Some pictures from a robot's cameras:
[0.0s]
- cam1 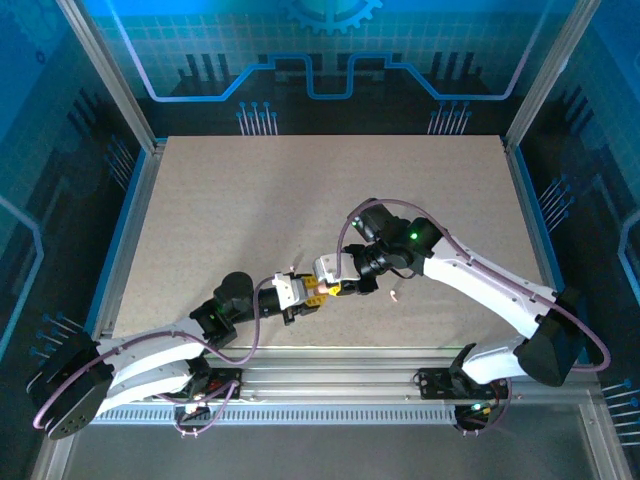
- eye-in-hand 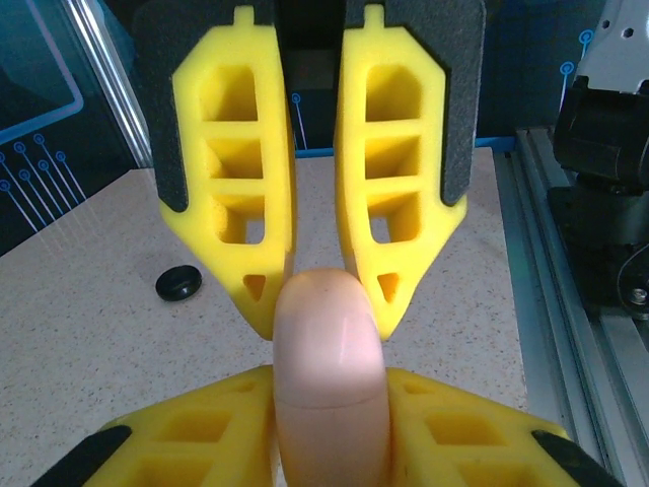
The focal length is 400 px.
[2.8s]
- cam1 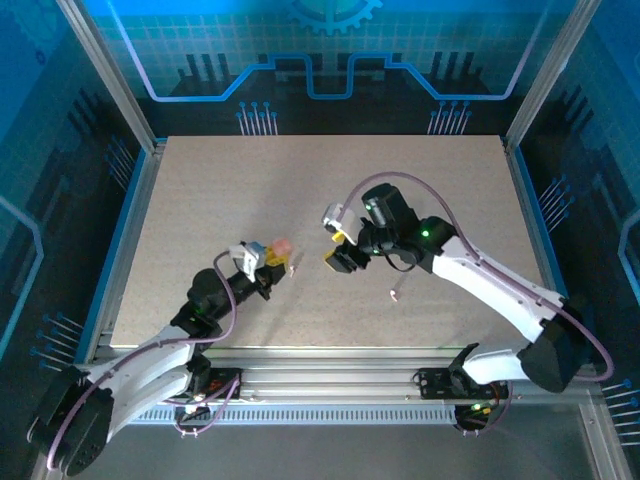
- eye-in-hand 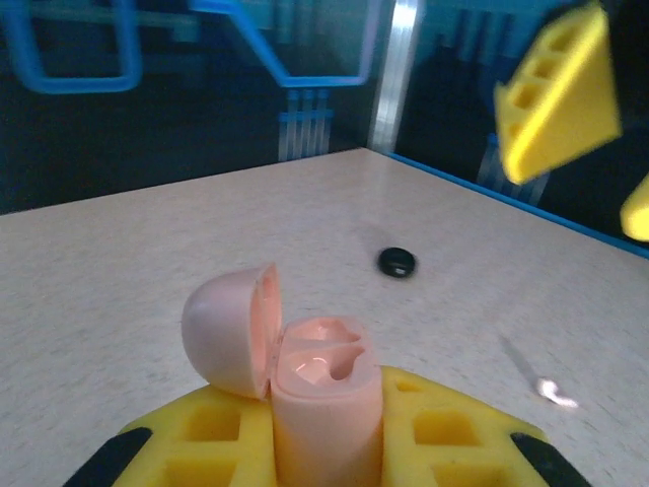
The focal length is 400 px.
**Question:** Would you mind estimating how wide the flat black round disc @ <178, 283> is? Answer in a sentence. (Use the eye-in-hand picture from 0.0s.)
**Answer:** The width across the flat black round disc @ <178, 283> works out to 0.048 m.

